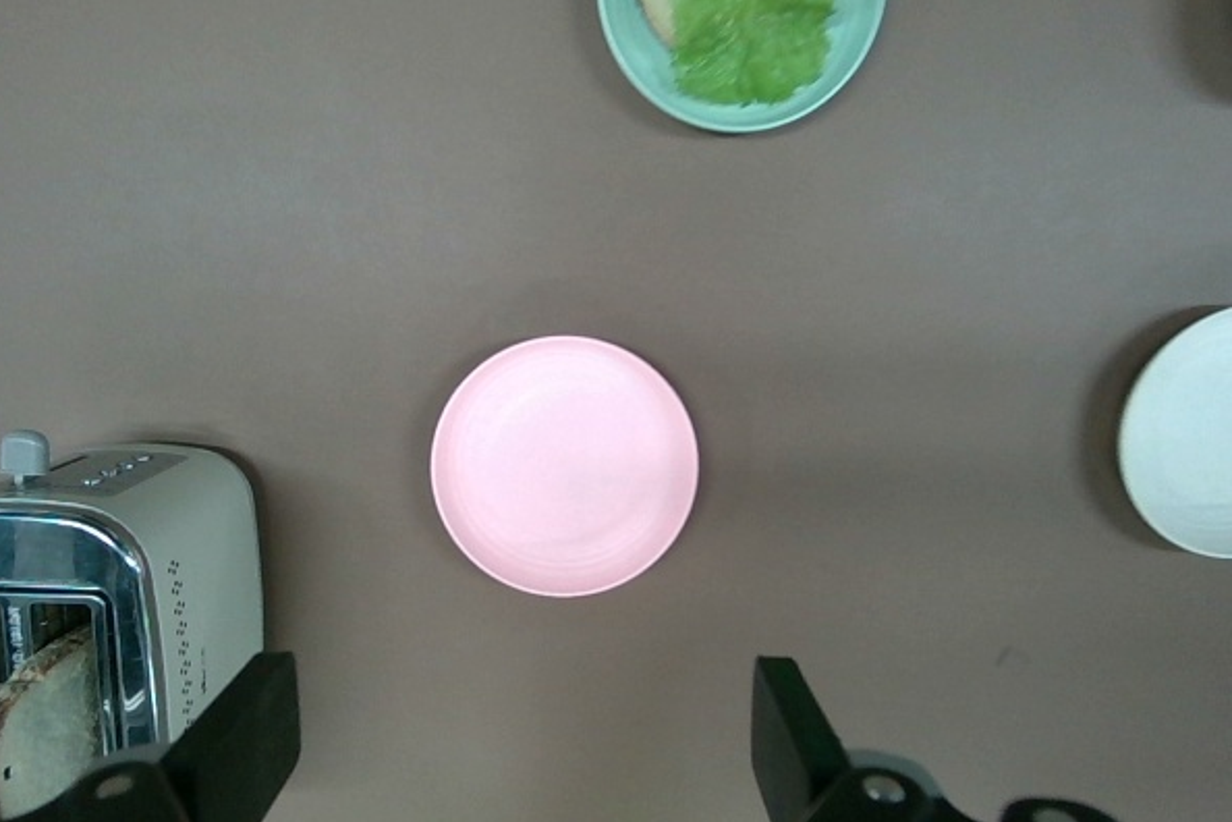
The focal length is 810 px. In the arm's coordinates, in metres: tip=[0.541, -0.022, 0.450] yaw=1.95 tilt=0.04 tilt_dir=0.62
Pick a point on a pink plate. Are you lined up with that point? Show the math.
Pink plate: at (565, 445)
Going straight down, the gripper lands at: (556, 411)
Offset right in the image ≈ 0.007 m
Offset up in the image ≈ -0.025 m
Image right, in the arm's axes = (cos(yaw), sin(yaw)) = (cos(1.95), sin(1.95)) = (-0.370, 0.929)
Image up, in the arm's axes = (-sin(yaw), cos(yaw)) = (-0.929, -0.370)
Move = offset right × image right + offset up × image up = 0.007 × (-0.370, 0.929) + (-0.025) × (-0.929, -0.370) = (0.021, 0.016) m
Target = tip + move = (0.541, -0.022) + (0.021, 0.016) = (0.562, -0.006) m
Length of the move = √(0.021² + 0.016²) = 0.026 m
Lined up (within 0.02 m)? 0.026 ≥ 0.02, so no
